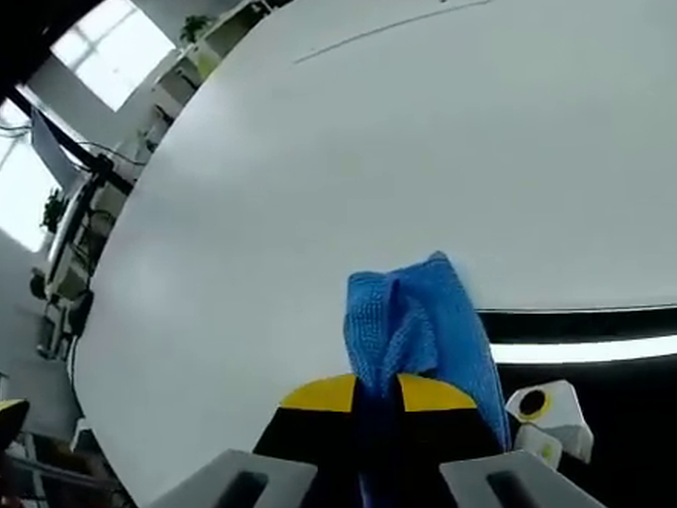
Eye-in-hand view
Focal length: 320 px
In this picture, how far from the camera is the surface at 145,120?
[a] 243 centimeters
[b] 397 centimeters
Answer: b
In this picture, how far from the camera is the surface at 132,271?
[a] 38 centimeters
[b] 71 centimeters
Answer: a
In this picture, how far from the camera is the surface at 155,129?
[a] 788 centimeters
[b] 409 centimeters
[c] 1515 centimeters
Answer: b
